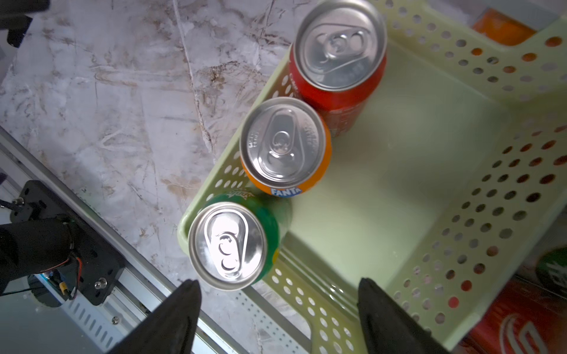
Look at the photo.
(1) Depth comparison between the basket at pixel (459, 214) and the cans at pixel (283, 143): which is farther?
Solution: the basket
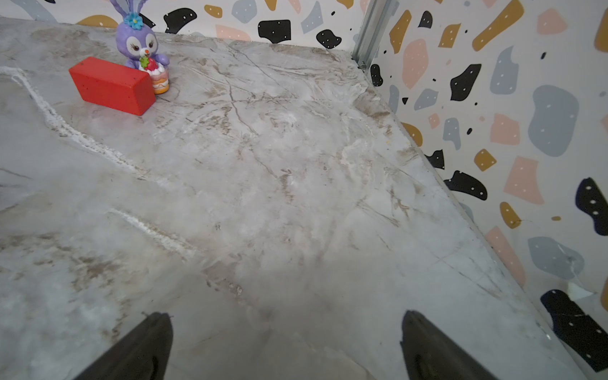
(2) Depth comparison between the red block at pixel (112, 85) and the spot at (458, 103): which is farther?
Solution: the spot at (458, 103)
